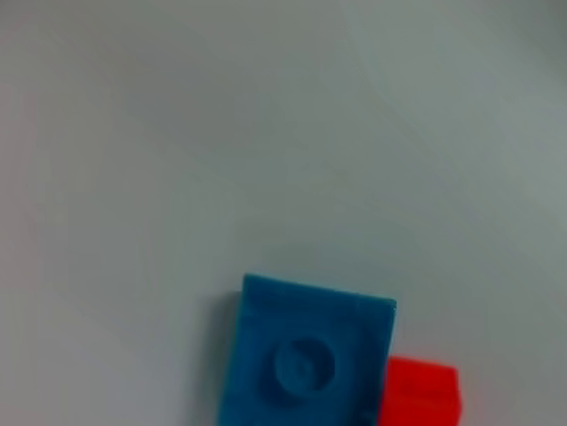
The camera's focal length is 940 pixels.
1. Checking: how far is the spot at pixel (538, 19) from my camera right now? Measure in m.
~0.215 m
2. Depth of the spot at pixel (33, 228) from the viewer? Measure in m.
~0.202 m
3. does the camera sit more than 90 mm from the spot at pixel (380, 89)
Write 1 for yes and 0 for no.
1
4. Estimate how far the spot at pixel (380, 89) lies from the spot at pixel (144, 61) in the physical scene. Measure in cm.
~5.2 cm
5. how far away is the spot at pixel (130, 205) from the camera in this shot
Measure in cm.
~20.3 cm
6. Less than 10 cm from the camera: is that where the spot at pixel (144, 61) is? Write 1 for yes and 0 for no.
0
